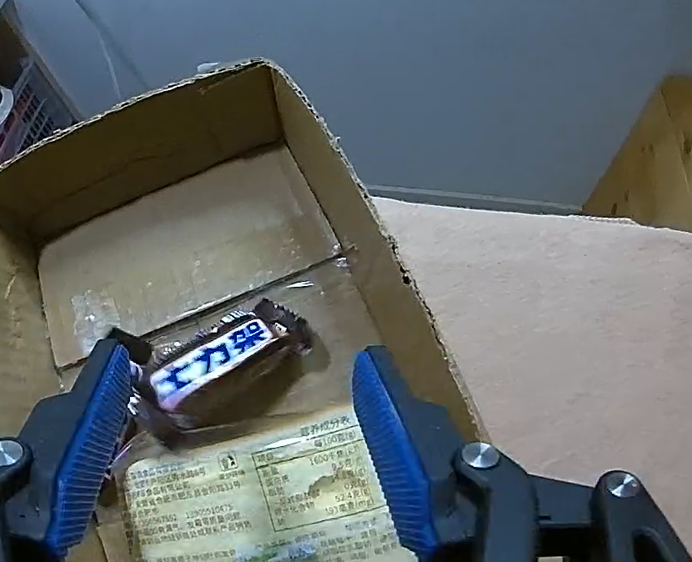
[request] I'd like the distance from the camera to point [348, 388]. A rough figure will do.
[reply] About 223 millimeters.
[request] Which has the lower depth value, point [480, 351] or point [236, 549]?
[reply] I'd say point [236, 549].
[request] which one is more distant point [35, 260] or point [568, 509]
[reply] It would be point [35, 260].
